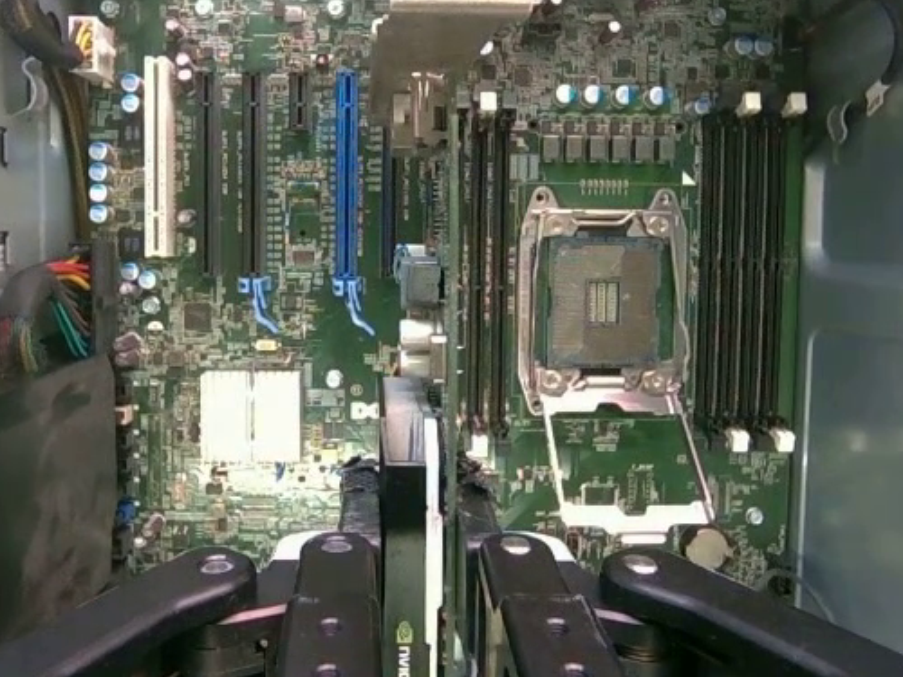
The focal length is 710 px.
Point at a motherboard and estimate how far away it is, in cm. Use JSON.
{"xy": [291, 370], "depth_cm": 32.0}
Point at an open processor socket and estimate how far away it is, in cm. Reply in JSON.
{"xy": [596, 298], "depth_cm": 32.0}
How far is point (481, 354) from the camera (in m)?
0.320
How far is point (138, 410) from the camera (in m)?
0.321
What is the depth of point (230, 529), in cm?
32.5
